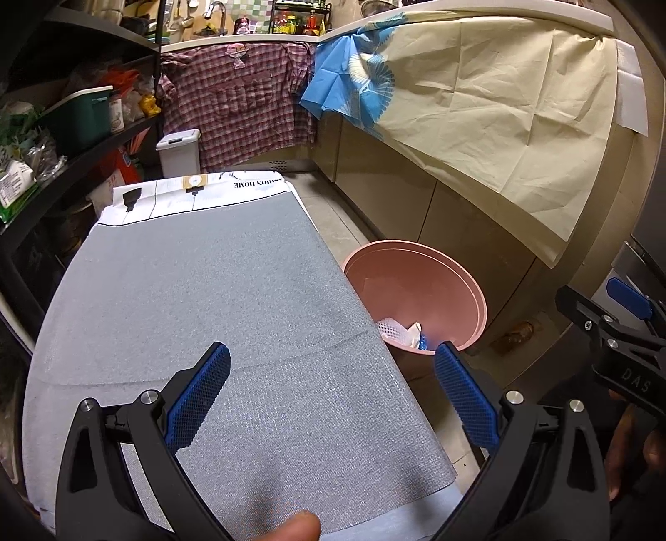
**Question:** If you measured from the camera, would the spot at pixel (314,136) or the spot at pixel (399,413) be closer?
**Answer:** the spot at pixel (399,413)

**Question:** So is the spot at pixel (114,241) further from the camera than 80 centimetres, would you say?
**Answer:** no

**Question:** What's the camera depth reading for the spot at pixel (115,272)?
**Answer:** 28.6 centimetres

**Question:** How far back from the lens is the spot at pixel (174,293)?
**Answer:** 28.0 centimetres

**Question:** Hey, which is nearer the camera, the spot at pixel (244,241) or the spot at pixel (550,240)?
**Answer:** the spot at pixel (550,240)

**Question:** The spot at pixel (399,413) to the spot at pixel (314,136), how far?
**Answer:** 133.8 centimetres

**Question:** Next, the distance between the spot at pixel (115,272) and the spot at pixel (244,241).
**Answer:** 22.1 centimetres

